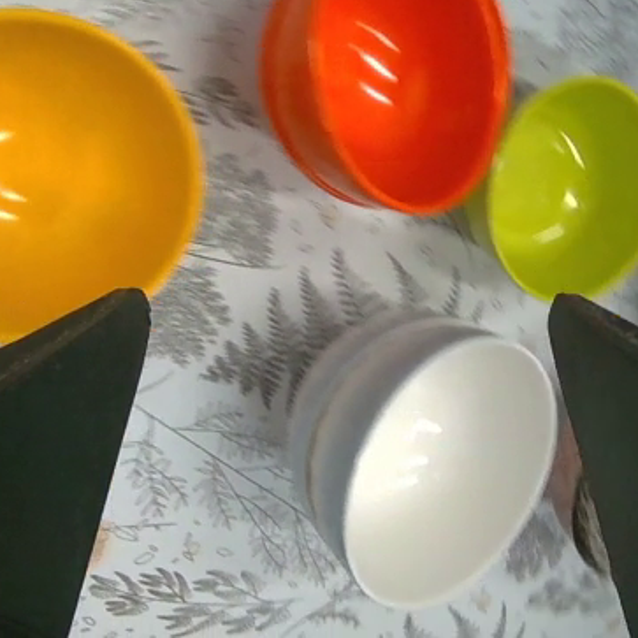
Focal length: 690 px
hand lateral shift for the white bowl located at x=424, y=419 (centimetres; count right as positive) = 3.5
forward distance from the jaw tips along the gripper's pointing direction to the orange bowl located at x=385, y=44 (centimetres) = 16.3
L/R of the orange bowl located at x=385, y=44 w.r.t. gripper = right
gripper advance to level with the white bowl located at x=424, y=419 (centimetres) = 5.9
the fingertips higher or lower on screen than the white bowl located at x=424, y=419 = higher
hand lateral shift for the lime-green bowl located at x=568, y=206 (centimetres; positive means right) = 12.0
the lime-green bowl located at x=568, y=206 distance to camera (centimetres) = 38.3
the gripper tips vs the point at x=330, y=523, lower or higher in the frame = higher
